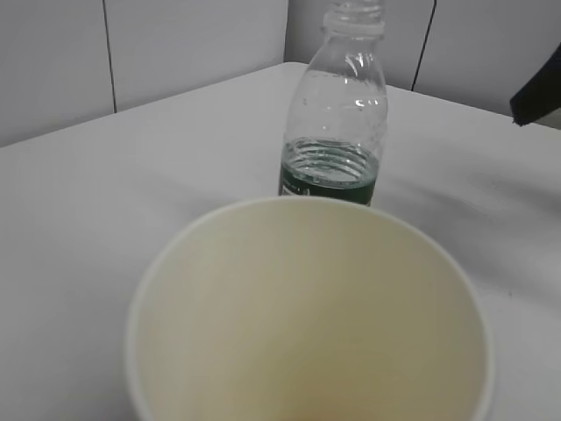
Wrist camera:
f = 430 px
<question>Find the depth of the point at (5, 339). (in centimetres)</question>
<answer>18.3</answer>
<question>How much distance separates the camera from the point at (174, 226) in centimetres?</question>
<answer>25.7</answer>
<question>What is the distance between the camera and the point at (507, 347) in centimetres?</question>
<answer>20.5</answer>
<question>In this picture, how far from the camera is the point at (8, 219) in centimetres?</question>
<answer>24.4</answer>
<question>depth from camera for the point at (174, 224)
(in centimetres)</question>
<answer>25.8</answer>
